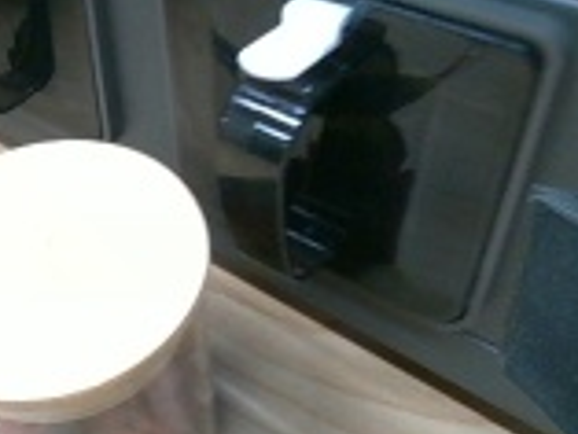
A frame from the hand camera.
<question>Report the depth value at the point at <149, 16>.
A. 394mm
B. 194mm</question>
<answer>B</answer>
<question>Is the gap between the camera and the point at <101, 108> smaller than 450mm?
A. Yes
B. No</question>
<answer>A</answer>
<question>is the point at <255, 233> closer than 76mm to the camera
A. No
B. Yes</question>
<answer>A</answer>
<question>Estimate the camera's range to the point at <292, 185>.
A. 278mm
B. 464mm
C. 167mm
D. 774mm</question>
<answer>C</answer>
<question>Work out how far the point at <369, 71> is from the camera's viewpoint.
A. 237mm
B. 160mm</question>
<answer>B</answer>
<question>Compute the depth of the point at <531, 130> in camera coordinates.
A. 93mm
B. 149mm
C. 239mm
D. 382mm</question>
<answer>B</answer>
